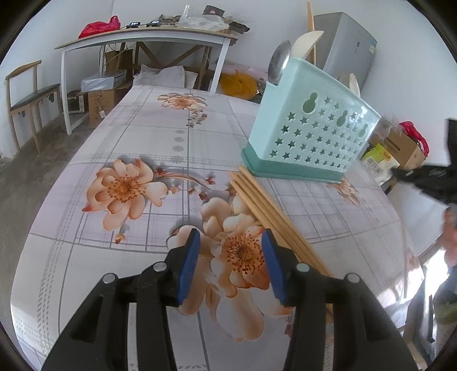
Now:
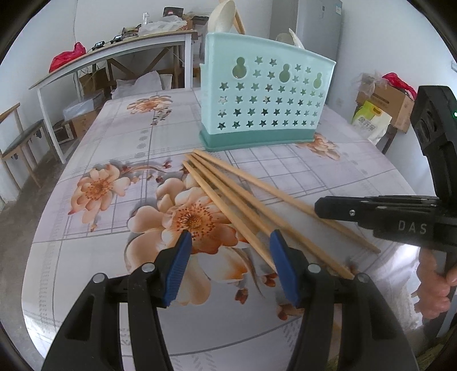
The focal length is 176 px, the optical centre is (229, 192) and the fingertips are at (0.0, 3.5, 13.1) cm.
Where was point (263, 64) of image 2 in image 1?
[329, 105]
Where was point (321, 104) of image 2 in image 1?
[357, 152]
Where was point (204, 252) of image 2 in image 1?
[257, 288]
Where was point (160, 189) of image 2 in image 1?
[205, 208]
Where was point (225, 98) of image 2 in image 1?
[287, 128]
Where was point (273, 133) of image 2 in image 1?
[312, 170]
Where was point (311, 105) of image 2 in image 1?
[350, 151]
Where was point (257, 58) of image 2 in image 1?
[326, 98]
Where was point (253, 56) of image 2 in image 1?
[324, 95]
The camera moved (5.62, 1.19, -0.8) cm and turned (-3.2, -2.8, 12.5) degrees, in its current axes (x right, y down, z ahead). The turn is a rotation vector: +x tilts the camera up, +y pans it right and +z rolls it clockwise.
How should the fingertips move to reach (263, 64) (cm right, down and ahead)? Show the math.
Same point in image 1: (329, 105)
Lens distortion: too large to triangulate
Depth ~ 15.0 cm
Right of the camera ~ 3.7 cm
Down from the camera ~ -13.7 cm
Offset = (right, down, depth) - fingertips = (3.7, -13.7, 15.0) - (0.0, 3.5, 13.1) = (3.7, -17.2, 1.9) cm
Would the fingertips close on that exact spot? no
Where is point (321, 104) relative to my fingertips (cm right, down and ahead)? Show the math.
Same point in image 1: (357, 152)
Lens distortion: too large to triangulate
Depth ~ 21.2 cm
Right of the camera ~ 13.7 cm
Down from the camera ~ -13.1 cm
Offset = (right, down, depth) - fingertips = (13.7, -13.1, 21.2) - (0.0, 3.5, 13.1) = (13.7, -16.6, 8.1) cm
Would the fingertips close on that exact spot? no
